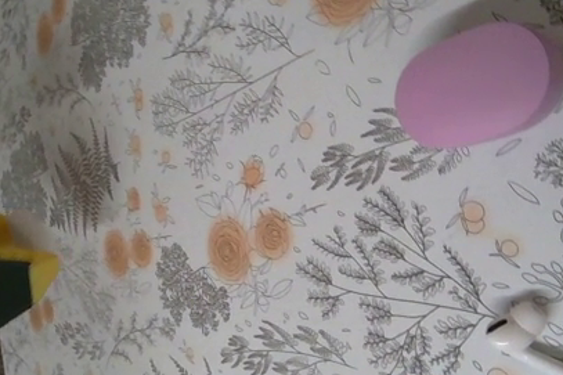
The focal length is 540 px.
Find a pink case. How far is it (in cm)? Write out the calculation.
Pixel: (480, 83)
Endpoints: (463, 32), (501, 138)
Apparent size = sqrt((501 - 463)**2 + (138 - 32)**2) = 113 px
True size ~ 4.1 cm
Distance = focal length * true size / apparent size = 540 * 4.1 / 113 = 19.6 cm
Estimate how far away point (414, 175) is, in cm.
24.3
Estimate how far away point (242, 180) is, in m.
0.330
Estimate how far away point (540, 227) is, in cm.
20.5
